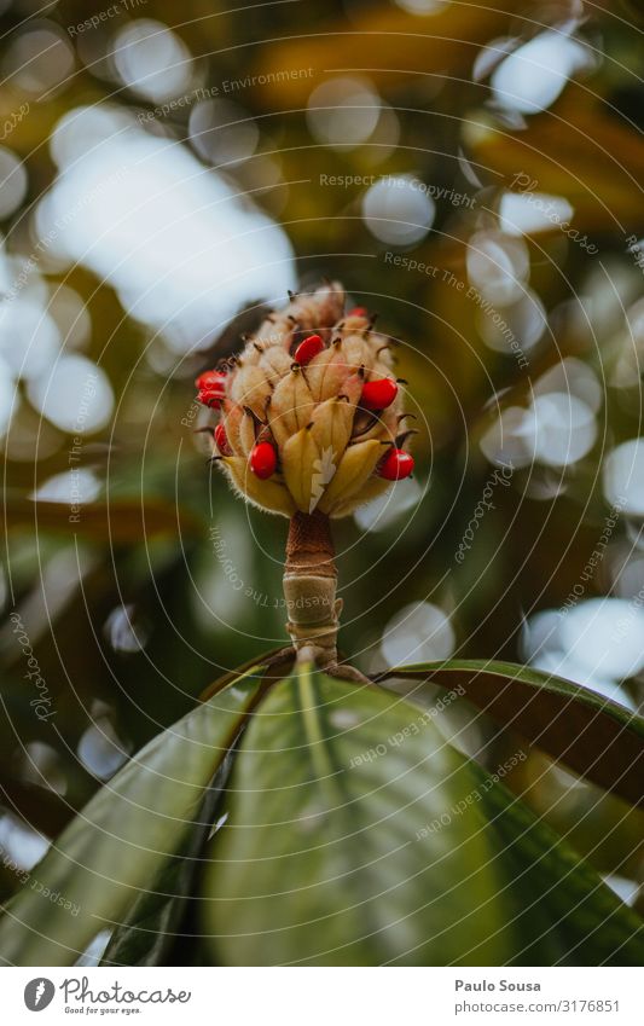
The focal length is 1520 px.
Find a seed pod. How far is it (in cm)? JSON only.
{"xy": [309, 410], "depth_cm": 48.2}
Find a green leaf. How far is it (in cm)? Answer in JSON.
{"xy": [166, 894], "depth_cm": 48.5}
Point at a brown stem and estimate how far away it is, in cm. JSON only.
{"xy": [312, 589], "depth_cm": 49.4}
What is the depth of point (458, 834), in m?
0.492
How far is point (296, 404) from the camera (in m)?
0.481
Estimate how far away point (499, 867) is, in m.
0.495
